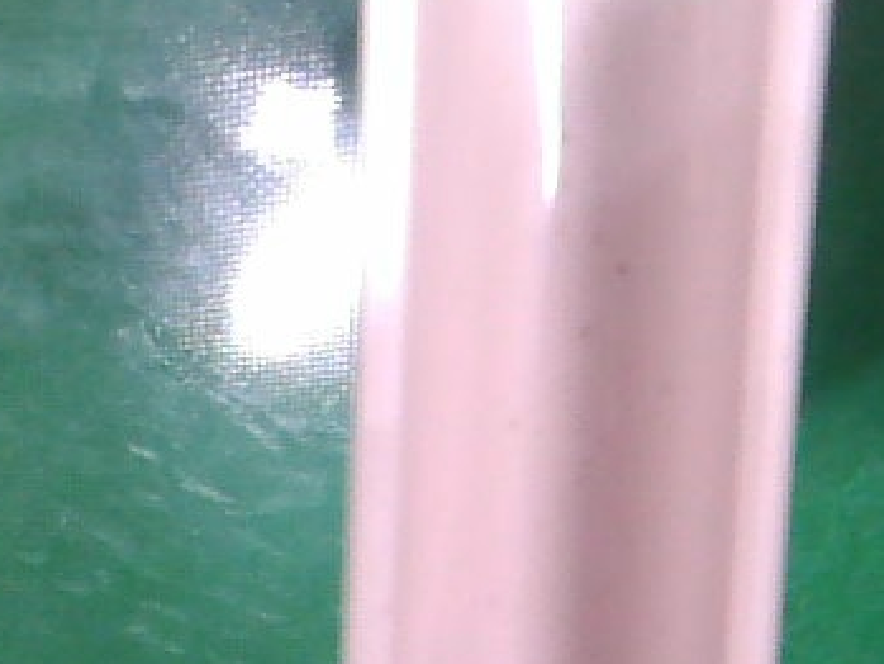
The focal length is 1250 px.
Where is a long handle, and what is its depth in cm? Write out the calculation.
Location: (596, 72)
Opposite edges: (356, 483), (787, 497)
Apparent span = √((787 - 356)² + (497 - 483)²) = 431 px
Actual span ≈ 3.3 cm
Depth = focal length · actual span / apparent span = 1250 · 3.3 / 431 = 9.6 cm
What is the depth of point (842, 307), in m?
0.176
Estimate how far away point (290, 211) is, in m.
0.176
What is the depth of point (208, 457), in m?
0.196
